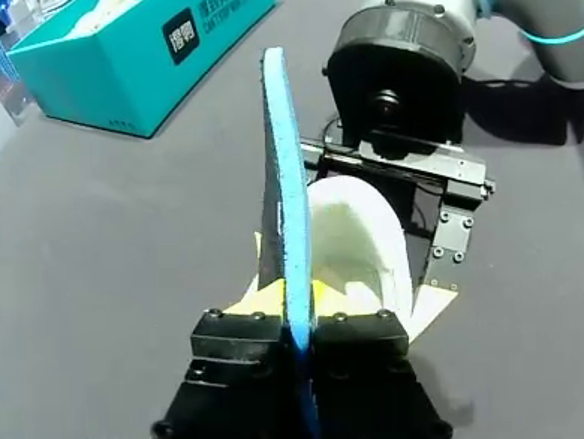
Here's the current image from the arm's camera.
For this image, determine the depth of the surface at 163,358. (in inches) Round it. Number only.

8

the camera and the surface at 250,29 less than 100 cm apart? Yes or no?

Yes

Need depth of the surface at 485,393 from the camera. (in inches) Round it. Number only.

6

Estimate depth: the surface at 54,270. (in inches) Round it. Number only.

10

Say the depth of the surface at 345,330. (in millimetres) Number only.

87

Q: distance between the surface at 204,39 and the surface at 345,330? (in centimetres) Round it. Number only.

39

